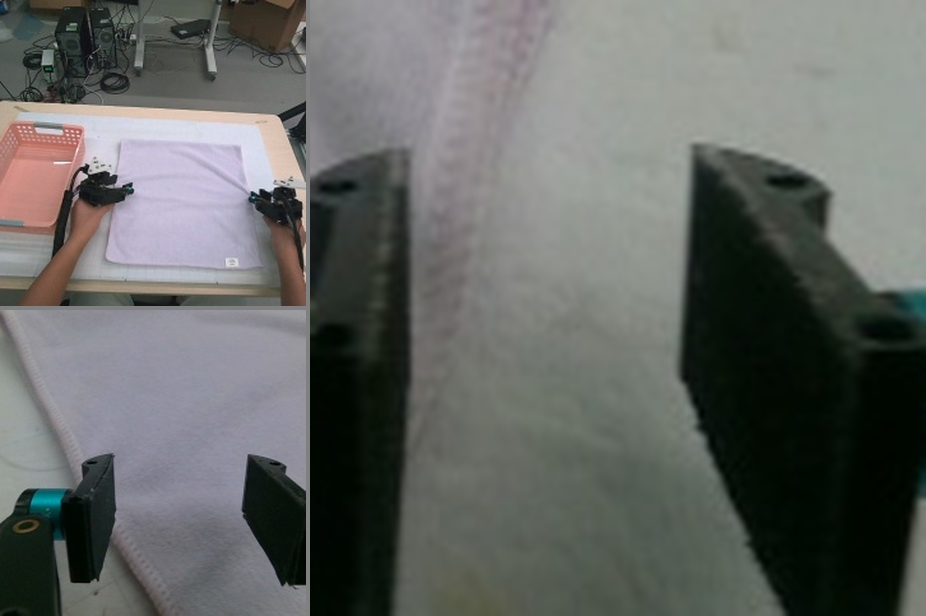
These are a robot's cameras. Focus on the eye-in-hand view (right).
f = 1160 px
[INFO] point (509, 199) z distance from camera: 0.130 meters.
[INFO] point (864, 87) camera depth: 0.141 meters.
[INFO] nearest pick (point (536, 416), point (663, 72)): Point (536, 416).
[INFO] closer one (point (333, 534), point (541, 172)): Point (333, 534).
